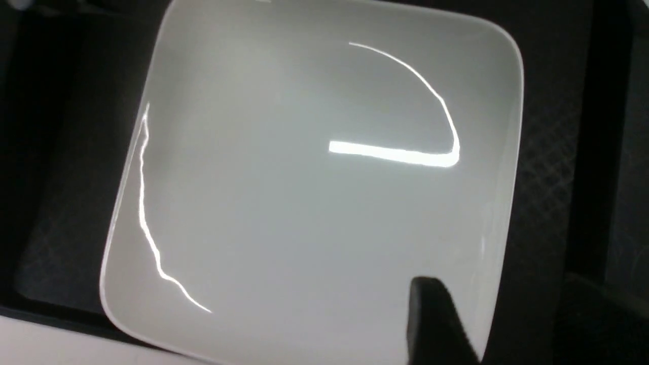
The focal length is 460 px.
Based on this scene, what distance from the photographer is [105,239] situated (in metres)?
0.305

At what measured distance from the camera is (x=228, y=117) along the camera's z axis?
1.017 ft

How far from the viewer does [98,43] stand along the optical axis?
32.3cm

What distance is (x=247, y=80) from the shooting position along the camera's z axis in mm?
312

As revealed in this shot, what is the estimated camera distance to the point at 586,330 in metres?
0.275

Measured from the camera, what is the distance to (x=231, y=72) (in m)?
0.314

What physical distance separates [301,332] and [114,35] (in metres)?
0.240

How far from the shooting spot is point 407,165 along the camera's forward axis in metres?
0.298

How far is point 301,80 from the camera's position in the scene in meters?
0.310

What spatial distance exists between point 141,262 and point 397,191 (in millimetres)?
173

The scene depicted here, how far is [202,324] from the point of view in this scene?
0.291 meters

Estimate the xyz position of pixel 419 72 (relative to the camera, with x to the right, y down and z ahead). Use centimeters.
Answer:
(5.6, -7.9, 30.6)

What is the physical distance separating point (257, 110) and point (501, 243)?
0.589ft

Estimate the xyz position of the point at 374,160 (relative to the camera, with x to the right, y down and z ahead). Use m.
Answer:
(0.026, -0.020, 0.300)

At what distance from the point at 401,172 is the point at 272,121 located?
9.2cm

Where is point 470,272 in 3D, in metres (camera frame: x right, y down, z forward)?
(0.085, 0.051, 0.287)

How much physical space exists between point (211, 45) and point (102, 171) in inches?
4.44
